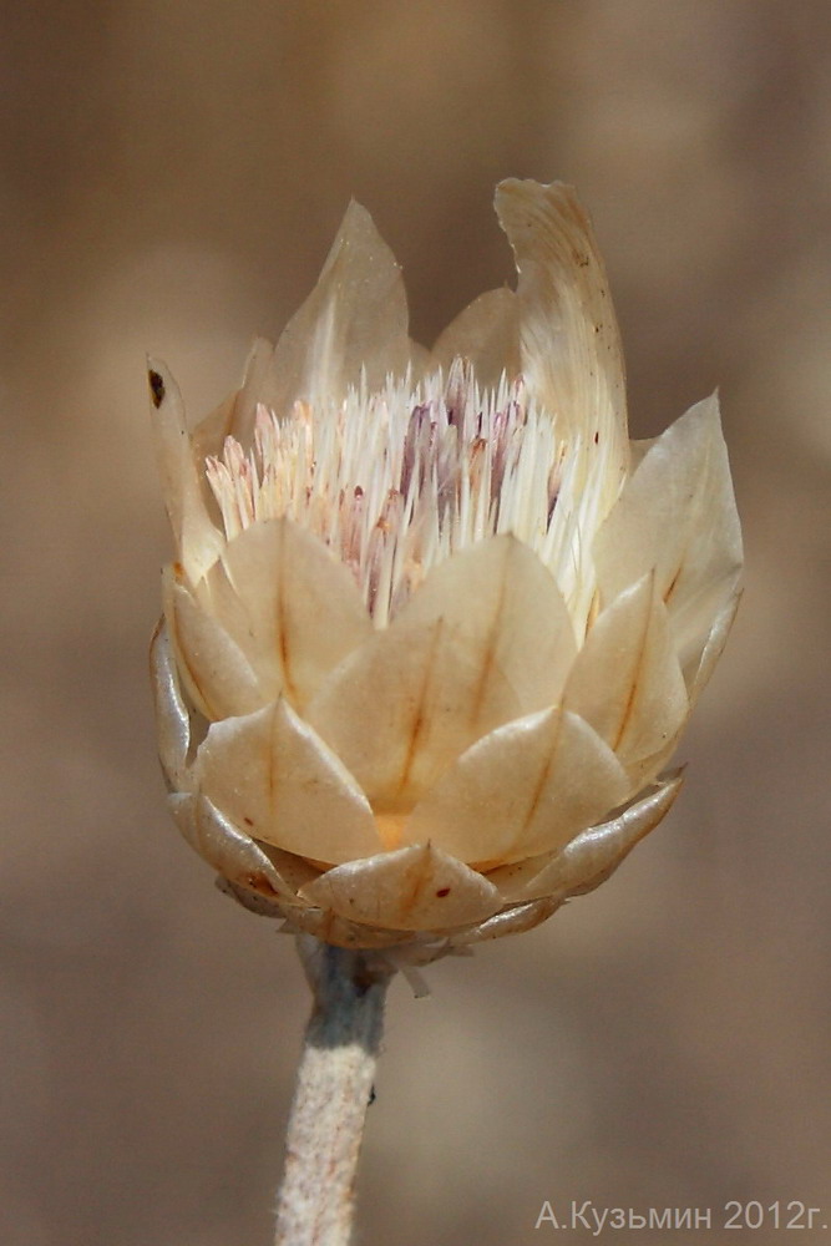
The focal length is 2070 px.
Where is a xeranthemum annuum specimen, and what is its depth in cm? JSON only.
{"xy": [437, 598], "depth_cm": 4.0}
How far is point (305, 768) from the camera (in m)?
0.04
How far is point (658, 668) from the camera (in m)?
0.04
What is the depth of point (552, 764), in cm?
3.9
